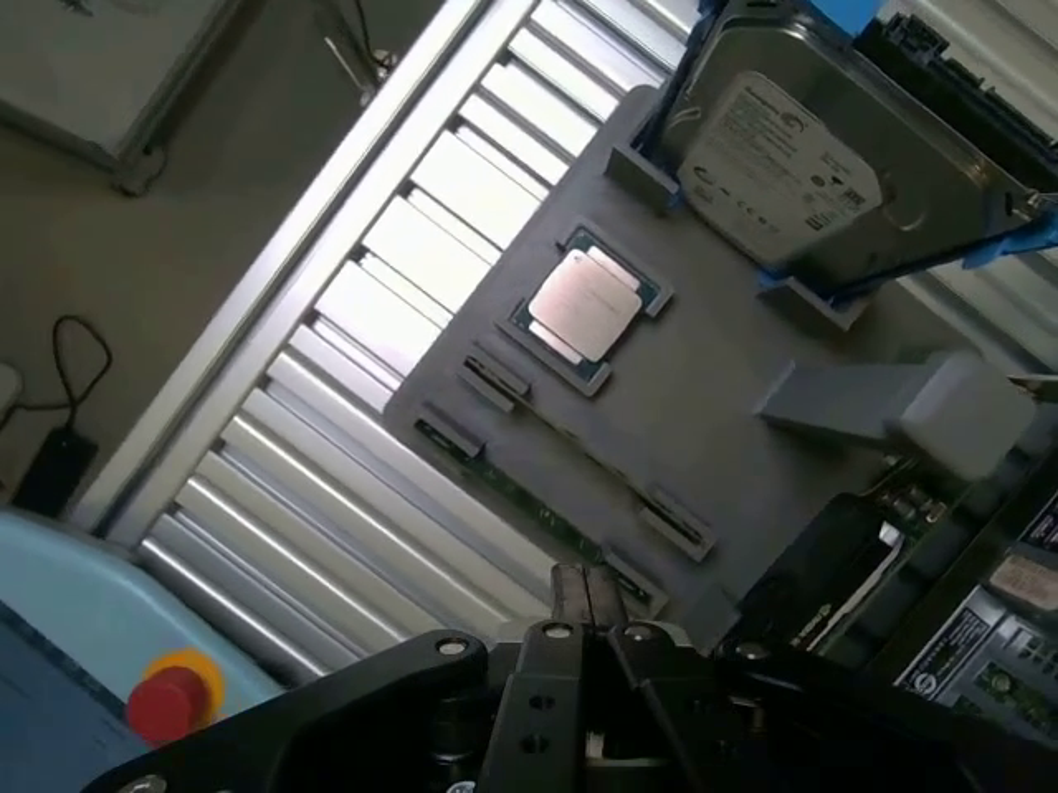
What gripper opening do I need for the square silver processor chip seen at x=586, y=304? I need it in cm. My estimate is 4.2 cm.
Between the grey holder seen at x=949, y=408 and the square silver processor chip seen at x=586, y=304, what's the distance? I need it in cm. They're about 15.8 cm apart.
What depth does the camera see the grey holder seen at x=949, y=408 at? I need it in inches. It's 6.9 in away.
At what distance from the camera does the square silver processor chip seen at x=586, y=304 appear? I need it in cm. Close to 29.8 cm.
